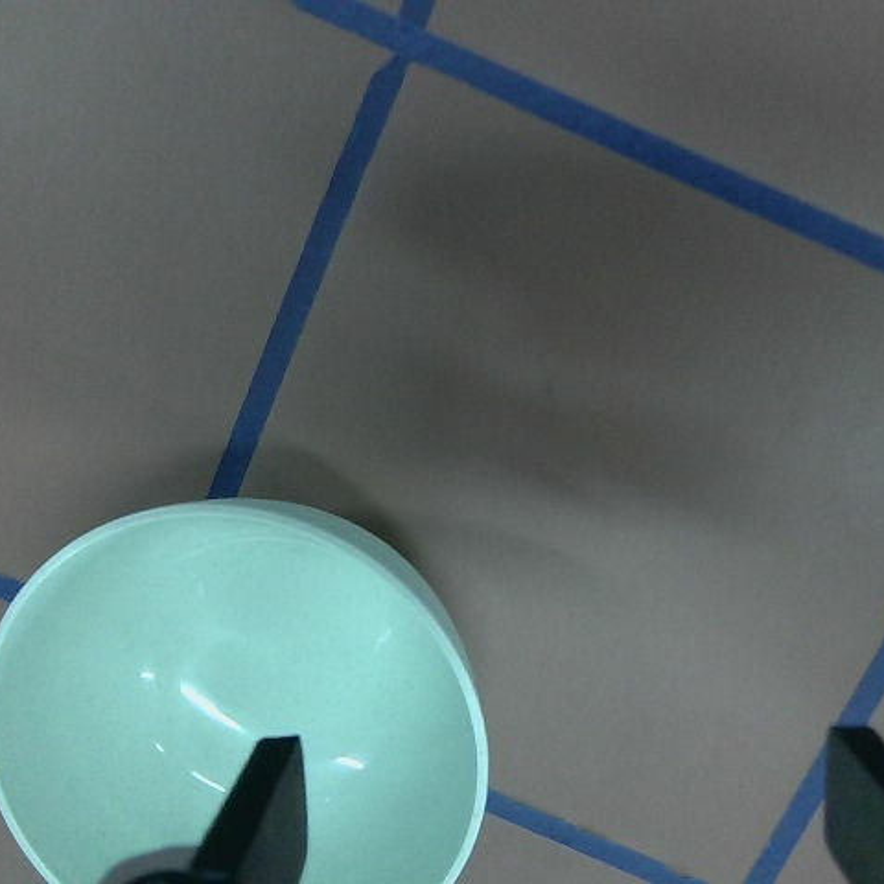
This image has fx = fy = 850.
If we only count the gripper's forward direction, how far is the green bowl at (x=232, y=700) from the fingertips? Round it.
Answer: About 0.13 metres along the axis.
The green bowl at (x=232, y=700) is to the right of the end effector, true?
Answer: No
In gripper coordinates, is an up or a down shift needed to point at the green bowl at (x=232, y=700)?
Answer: Move the gripper down.
